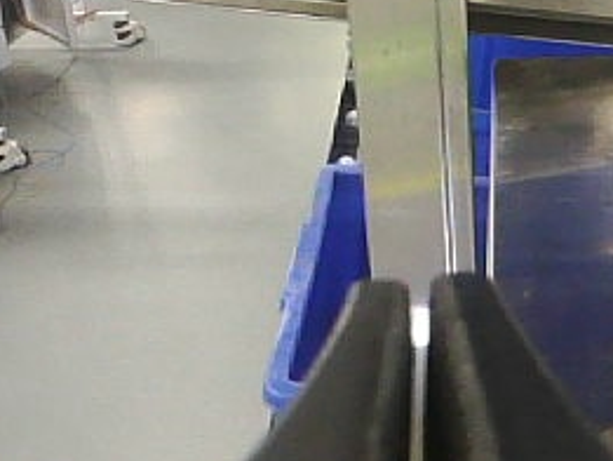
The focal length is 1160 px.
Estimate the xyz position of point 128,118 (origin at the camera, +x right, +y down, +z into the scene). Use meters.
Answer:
(-0.376, -0.237, 2.481)

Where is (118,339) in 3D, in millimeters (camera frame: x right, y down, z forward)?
(-275, 157, 1797)

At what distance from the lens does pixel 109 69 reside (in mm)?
2738

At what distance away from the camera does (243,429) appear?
5.243 feet

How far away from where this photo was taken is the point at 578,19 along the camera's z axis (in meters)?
0.629

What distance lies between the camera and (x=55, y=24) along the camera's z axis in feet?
9.026

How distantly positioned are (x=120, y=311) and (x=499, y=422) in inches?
70.71

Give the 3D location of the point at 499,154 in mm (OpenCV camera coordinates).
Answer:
(90, -35, 536)

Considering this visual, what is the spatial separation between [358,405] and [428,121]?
55.7 cm

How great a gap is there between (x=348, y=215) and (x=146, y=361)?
723 millimetres

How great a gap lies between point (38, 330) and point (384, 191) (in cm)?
126.1

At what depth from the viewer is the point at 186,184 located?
2203 millimetres

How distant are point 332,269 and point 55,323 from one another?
906 mm

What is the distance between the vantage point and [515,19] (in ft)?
2.091

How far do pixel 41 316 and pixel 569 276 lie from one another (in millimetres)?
1520

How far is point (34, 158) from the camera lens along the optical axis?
2.370m

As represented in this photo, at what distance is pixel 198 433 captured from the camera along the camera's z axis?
5.260 feet

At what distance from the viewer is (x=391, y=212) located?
67.3cm
